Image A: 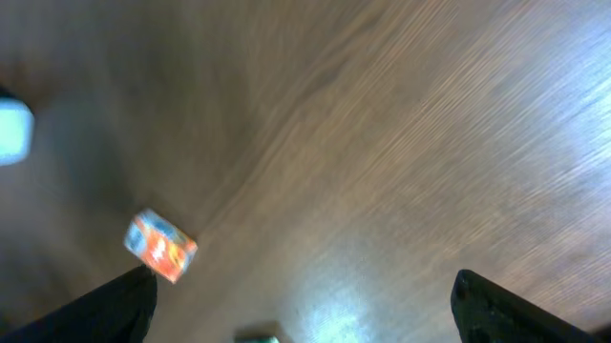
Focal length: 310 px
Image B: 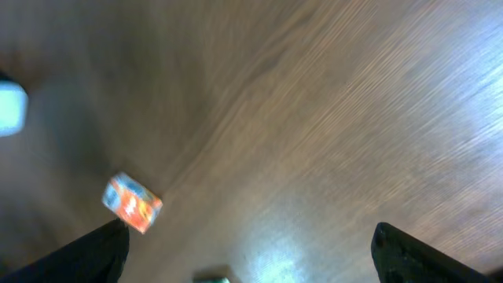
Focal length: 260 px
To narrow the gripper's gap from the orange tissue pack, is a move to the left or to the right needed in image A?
left

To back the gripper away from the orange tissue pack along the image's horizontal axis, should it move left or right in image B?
right

